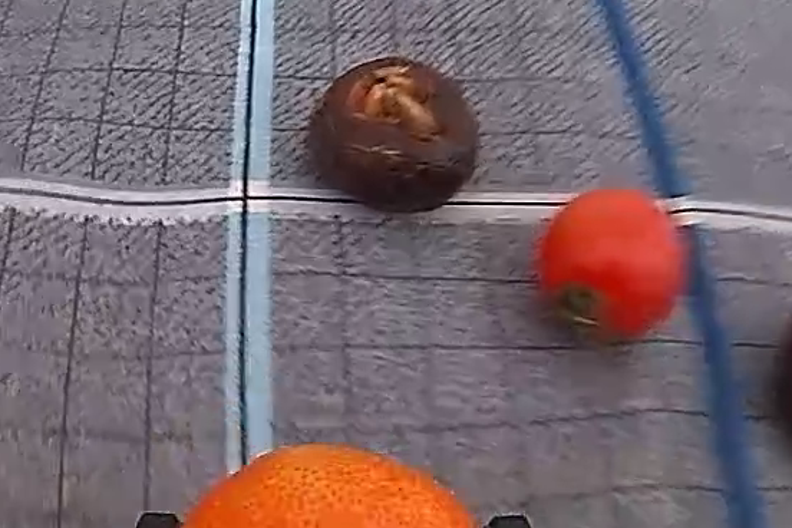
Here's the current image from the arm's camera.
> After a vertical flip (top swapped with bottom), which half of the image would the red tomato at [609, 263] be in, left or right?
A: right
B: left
A
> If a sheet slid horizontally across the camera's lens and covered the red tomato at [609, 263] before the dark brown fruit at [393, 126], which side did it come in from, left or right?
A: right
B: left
A
